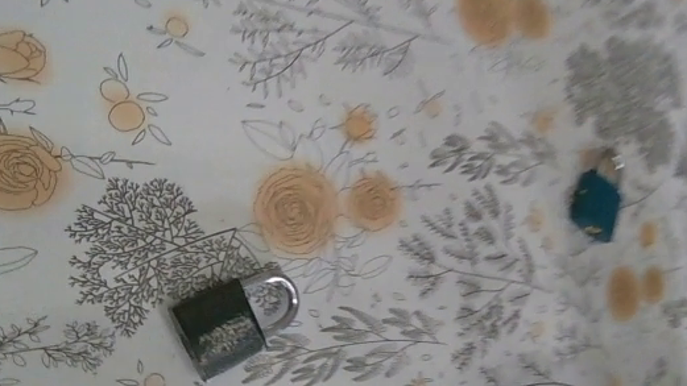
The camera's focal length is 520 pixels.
Q: Q: distance between the small dark padlock at pixel [232, 318] and the blue padlock at pixel [595, 202]?
1: 44.5 centimetres
2: 13.8 centimetres
3: 24.8 centimetres
A: 3
Q: Need the small dark padlock at pixel [232, 318]'s length.
1: 5.4 centimetres
2: 1.7 centimetres
3: 3.0 centimetres
4: 0.9 centimetres
A: 1
Q: Depth comparison between the small dark padlock at pixel [232, 318] and the blue padlock at pixel [595, 202]: which is farther?
1: the small dark padlock
2: the blue padlock
A: 2
Q: How far should the jaws open to grab the small dark padlock at pixel [232, 318]?
1: 20.9 centimetres
2: 3.1 centimetres
3: 11.1 centimetres
4: 5.8 centimetres
A: 2
